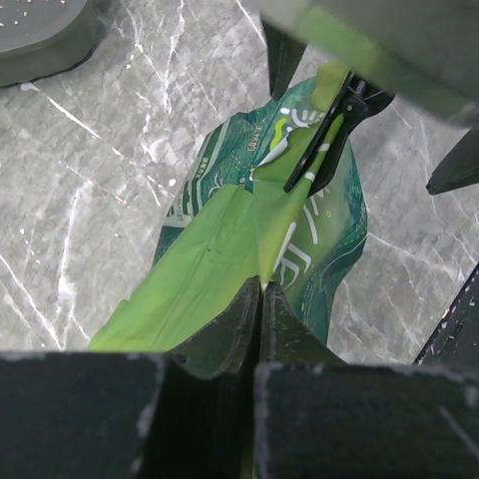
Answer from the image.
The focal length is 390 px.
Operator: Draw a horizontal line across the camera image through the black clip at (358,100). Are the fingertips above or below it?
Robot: The fingertips appear below the black clip at (358,100) in the camera image.
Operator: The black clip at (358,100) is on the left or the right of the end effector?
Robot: The answer is right.
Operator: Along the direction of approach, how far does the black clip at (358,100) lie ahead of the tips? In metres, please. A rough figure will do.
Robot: Something like 0.07 metres.
